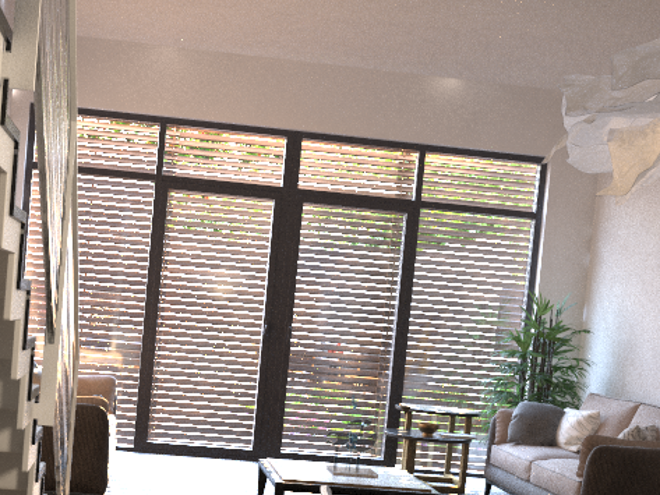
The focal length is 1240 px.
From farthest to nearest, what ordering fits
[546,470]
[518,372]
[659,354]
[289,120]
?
[289,120], [518,372], [659,354], [546,470]

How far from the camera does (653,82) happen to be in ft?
7.85

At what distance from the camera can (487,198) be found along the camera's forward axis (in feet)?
36.9

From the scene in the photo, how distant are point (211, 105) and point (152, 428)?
284cm

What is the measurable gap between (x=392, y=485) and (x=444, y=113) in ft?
14.2

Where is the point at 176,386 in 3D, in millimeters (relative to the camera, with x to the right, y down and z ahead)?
(-1348, 1222, 10753)

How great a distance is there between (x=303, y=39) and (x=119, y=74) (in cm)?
183

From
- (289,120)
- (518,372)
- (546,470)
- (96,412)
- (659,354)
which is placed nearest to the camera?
(96,412)

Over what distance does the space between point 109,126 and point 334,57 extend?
2050 mm

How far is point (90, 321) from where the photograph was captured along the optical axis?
1067 cm

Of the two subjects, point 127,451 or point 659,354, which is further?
point 127,451

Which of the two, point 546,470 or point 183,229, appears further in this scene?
point 183,229

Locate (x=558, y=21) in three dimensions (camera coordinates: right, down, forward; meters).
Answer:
(1.52, -1.49, 8.54)

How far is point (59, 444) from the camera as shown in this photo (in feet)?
15.3

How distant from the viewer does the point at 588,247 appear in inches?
441

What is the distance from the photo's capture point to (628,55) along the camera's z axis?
2317 millimetres

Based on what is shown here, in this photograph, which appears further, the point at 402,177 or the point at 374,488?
the point at 402,177

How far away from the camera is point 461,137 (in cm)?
1105

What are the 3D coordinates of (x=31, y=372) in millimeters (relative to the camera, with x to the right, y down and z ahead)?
(-915, 382, 3736)

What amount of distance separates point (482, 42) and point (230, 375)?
3611mm

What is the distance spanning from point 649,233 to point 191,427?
4176 millimetres

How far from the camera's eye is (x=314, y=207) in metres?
11.0

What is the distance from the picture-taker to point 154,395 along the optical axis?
10727mm
